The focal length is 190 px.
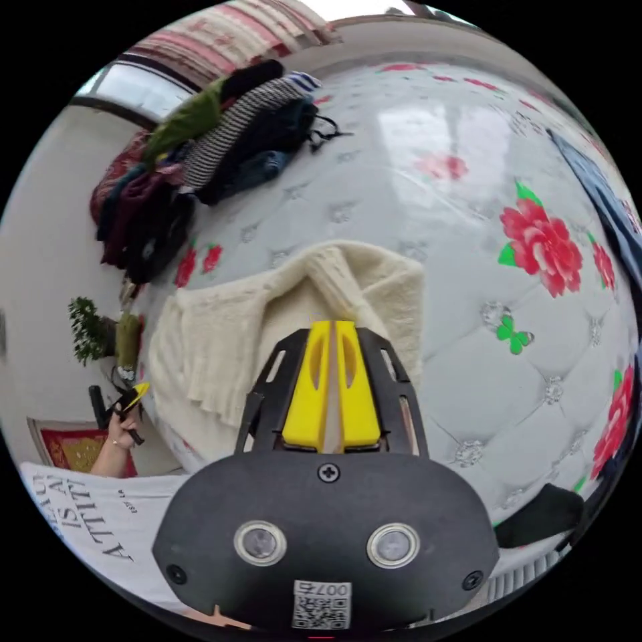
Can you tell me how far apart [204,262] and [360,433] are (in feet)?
1.965

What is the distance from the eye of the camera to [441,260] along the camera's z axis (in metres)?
0.207

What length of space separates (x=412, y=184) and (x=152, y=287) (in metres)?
1.163

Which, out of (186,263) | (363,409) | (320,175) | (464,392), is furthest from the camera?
(186,263)

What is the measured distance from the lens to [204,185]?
0.446m

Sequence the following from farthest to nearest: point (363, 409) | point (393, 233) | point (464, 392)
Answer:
point (393, 233), point (464, 392), point (363, 409)

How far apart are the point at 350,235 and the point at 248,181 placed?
1.331ft

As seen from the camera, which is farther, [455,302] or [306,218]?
[306,218]

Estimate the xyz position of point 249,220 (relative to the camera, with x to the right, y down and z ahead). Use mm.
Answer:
(-172, -268, 407)

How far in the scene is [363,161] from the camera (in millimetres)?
284

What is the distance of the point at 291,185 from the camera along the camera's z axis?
1.179 feet

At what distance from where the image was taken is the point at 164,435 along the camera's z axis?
498 millimetres

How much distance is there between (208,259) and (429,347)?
1.880 ft

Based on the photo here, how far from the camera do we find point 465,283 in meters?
0.190

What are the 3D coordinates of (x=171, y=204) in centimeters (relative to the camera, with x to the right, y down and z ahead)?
(-60.2, -50.4, 52.2)

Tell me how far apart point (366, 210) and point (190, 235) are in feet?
2.275

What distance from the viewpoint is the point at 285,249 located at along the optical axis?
1.077 ft

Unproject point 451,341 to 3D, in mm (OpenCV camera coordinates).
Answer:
(159, 16, 191)

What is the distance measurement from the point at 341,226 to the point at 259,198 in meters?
0.285

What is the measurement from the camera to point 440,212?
21.2 centimetres

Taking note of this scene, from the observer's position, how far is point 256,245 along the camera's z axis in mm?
374

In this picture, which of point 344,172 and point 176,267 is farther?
point 176,267

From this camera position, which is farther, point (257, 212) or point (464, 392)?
point (257, 212)
